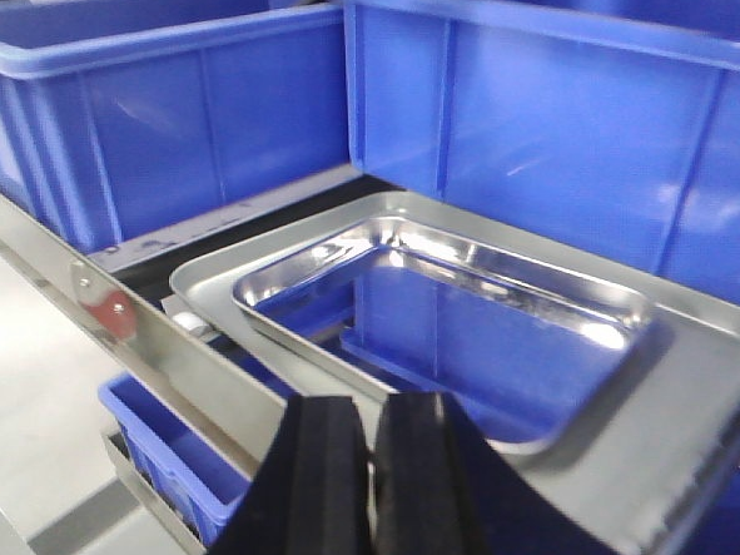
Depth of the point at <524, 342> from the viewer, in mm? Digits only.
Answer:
415
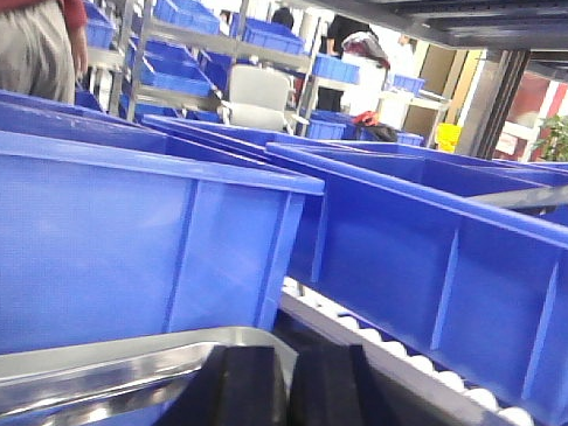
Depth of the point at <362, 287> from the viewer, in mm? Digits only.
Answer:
697
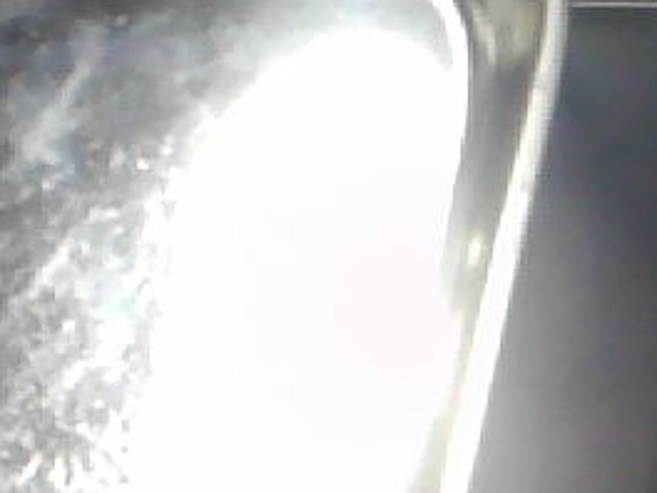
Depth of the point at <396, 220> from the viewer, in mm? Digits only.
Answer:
182
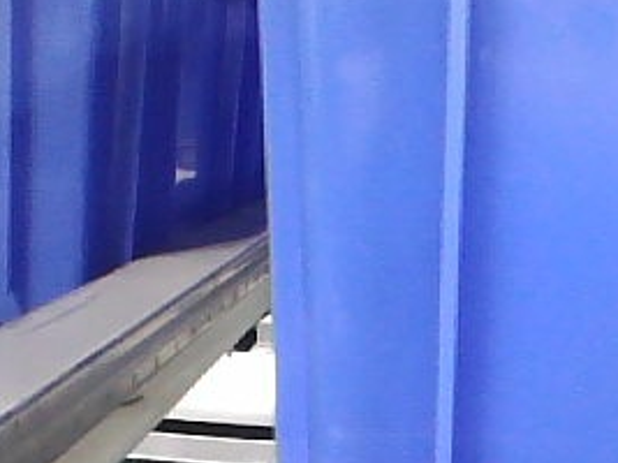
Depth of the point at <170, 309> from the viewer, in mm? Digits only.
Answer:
434
